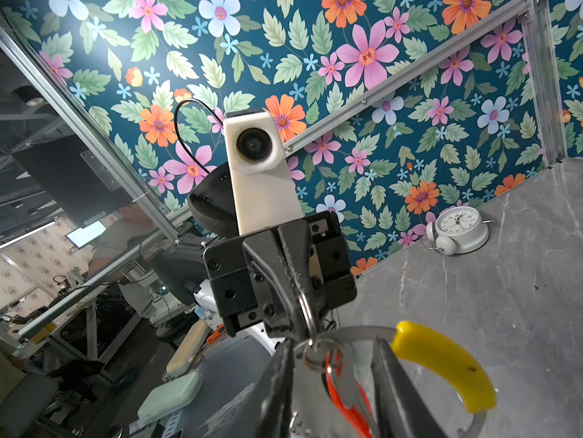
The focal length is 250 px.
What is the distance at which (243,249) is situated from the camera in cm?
16.0

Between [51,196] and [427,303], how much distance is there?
94.0 centimetres

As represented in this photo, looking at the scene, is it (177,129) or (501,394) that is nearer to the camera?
(501,394)

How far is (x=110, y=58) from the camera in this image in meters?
0.607

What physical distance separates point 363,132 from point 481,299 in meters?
0.447

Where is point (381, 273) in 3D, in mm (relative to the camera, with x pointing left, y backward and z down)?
(-249, -644, 139)

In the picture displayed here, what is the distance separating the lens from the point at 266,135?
0.172 metres

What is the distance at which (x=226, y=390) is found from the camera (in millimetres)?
656

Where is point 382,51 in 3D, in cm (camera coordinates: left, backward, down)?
(-22.1, -55.5, -37.9)

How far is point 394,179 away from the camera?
0.664 meters

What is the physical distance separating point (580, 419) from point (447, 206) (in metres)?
0.525

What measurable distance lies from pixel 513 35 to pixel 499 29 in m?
0.040

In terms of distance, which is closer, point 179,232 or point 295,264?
point 295,264

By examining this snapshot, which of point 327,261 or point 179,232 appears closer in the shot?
point 327,261

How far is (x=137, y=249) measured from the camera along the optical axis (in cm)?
79.6

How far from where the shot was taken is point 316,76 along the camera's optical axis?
58.6 cm

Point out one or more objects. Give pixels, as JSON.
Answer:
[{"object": "keyring", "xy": [359, 332]}, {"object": "red tag", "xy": [353, 415]}]

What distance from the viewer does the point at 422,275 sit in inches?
21.78
